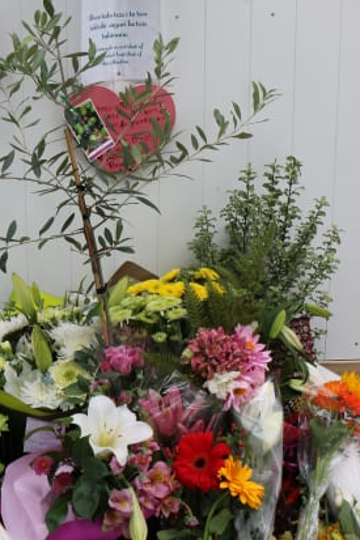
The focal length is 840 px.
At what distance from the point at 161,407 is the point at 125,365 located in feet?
0.39

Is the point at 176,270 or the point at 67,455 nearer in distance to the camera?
the point at 67,455

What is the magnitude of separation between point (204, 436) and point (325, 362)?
3.27 feet

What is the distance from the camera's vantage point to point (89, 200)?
2.44m

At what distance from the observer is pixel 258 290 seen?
218cm

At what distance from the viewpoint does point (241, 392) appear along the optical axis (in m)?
1.85

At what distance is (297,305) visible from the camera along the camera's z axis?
2.32 meters

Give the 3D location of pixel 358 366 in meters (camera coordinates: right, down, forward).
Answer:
(0.55, 0.30, 2.71)

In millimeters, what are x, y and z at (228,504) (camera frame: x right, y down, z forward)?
(98, 483, 1823)

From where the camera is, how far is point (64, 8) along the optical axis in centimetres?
229

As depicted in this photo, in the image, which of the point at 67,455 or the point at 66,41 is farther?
the point at 66,41

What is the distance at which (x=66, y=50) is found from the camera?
91.8 inches

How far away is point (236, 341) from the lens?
1.87m

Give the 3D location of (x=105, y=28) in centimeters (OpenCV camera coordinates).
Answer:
(-21, -68, 230)

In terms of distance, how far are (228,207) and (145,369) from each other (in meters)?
0.72

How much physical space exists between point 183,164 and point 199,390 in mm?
801

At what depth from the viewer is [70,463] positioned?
1.81 m

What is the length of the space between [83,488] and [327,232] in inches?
46.0

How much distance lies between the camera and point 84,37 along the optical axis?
2.29m

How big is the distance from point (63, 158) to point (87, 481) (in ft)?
3.32

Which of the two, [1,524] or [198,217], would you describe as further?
[198,217]
